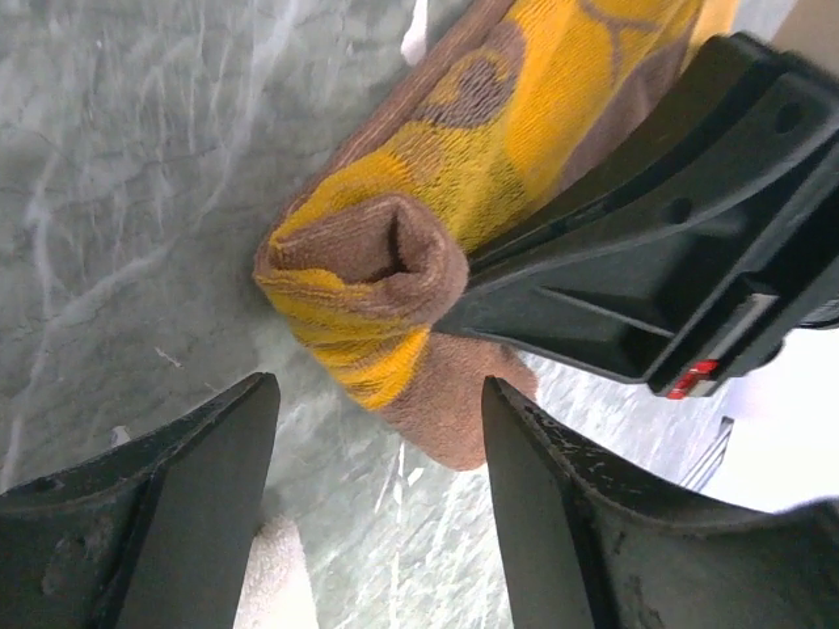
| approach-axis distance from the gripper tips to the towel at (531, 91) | 9.3 centimeters |
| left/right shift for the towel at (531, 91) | Right 4.8 centimeters |
